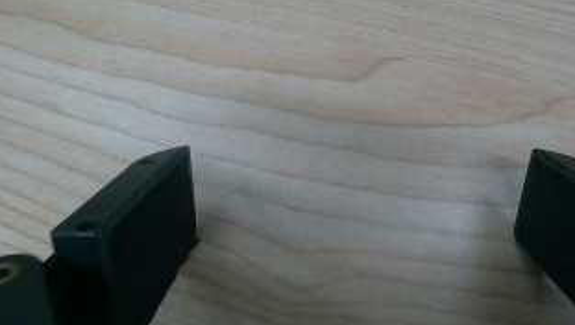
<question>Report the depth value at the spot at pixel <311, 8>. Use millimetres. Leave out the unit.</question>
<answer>136</answer>
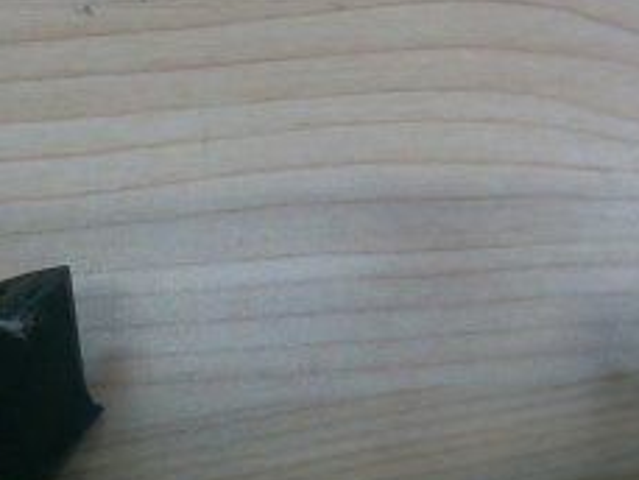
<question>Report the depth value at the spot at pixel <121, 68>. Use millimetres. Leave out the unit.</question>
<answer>129</answer>
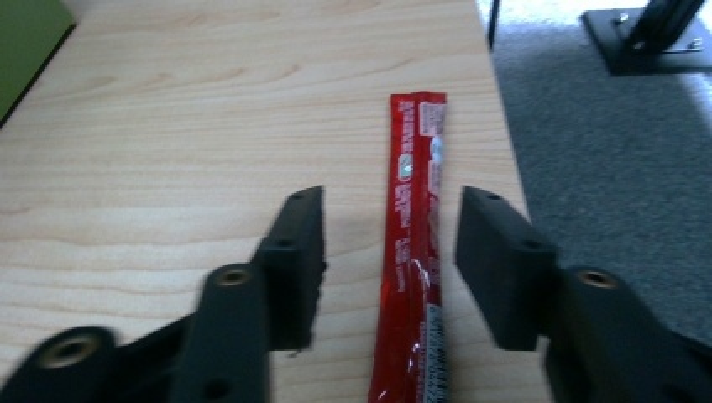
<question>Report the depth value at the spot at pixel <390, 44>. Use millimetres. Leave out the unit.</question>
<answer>213</answer>
